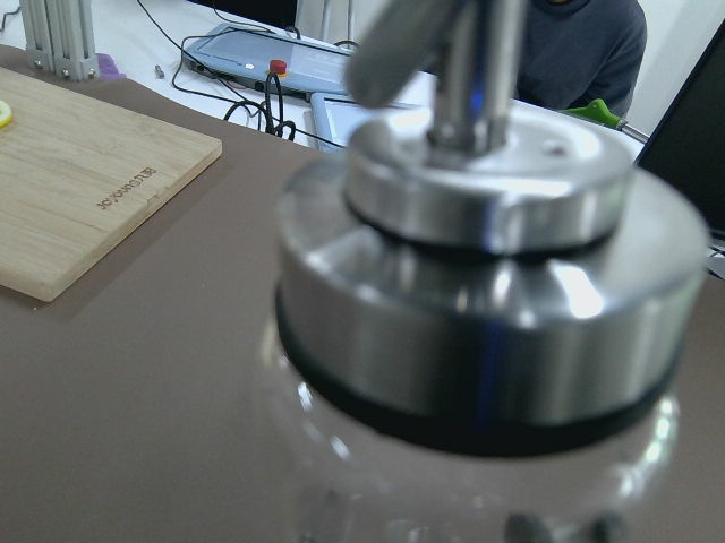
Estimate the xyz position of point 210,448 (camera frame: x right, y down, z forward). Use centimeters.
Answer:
(-8.5, 9.9, 28.9)

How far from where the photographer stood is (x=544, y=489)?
0.996ft

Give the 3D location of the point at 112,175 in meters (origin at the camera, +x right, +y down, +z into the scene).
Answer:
(-0.207, -0.078, 0.431)

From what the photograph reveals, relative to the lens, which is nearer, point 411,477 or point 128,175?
point 411,477

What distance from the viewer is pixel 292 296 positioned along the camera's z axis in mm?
323

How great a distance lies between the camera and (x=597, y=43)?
3.838 feet

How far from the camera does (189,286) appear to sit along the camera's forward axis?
0.379m

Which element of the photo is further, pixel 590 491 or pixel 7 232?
pixel 7 232

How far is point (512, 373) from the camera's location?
296 millimetres

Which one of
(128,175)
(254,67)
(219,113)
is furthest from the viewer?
(254,67)

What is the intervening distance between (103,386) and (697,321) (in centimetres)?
48.9

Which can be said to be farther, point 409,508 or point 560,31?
point 560,31

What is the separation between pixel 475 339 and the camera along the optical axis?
285 mm

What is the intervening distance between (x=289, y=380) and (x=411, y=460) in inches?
3.60

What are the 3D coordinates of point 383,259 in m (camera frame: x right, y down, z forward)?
(0.012, -0.006, 0.313)

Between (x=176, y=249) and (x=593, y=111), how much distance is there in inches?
41.20

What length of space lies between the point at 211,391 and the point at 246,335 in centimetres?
5.0

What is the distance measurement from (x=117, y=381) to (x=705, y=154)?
556 mm

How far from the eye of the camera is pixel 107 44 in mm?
918

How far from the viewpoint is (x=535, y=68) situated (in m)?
1.209

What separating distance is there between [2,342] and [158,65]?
0.717 metres

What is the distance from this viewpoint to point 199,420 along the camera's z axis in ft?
0.988

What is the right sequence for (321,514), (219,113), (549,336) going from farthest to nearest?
(219,113) > (549,336) > (321,514)
